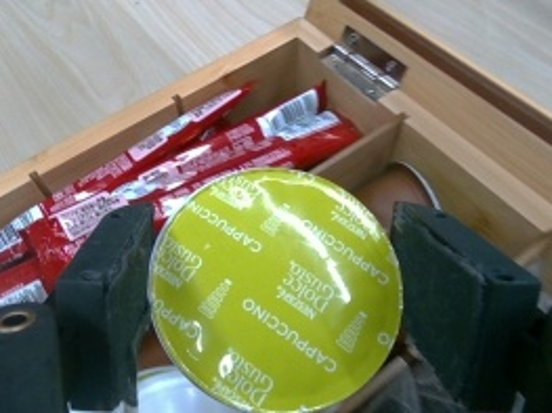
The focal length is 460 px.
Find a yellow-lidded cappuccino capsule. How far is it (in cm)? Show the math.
Pixel: (276, 290)
Edges: (150, 292), (401, 292)
Span in the image = 401 − 150 = 251 px
Real span ≈ 4.7 cm
Distance from the camera = focal length × real span / span in the image = 460 × 4.7 / 251 = 8.6 cm
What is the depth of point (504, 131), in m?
0.168
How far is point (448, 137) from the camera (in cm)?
18.1
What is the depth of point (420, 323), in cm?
8.6
